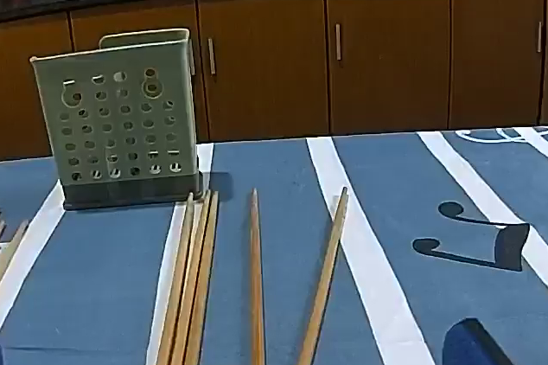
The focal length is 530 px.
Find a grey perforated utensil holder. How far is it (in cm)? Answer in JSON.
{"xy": [119, 102], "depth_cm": 43.4}
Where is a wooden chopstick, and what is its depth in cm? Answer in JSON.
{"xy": [330, 251], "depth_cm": 37.1}
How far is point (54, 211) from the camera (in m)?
0.476
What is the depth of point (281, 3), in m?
1.485
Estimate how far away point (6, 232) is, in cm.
44.5
